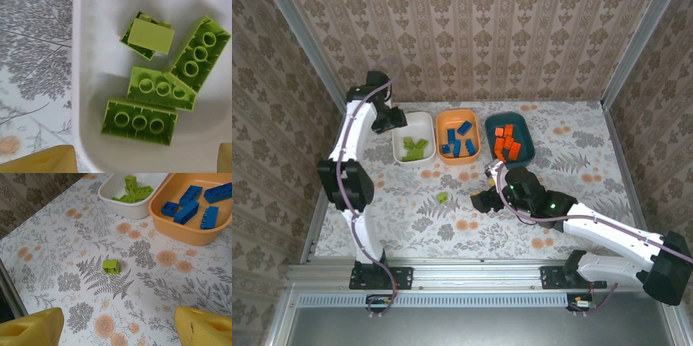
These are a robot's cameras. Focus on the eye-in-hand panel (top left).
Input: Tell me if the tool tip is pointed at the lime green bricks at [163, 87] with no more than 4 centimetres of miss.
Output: No.
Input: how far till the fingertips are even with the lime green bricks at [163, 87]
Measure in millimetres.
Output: 151 millimetres.
